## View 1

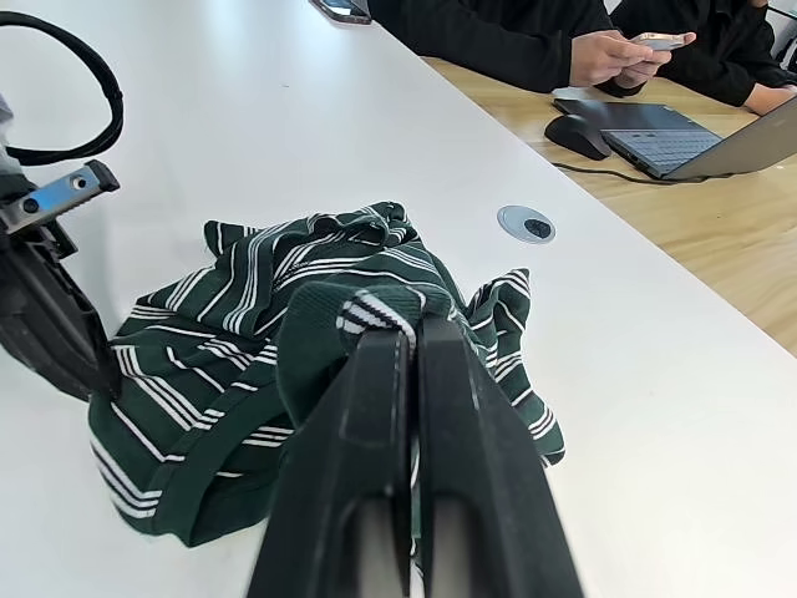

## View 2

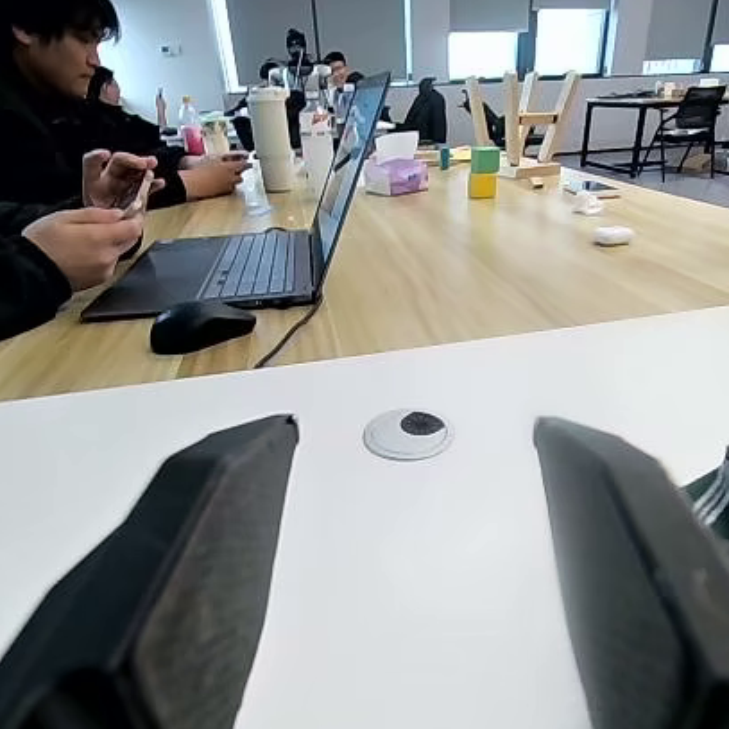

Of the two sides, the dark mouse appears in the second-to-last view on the right.
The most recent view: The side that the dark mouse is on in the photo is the left.
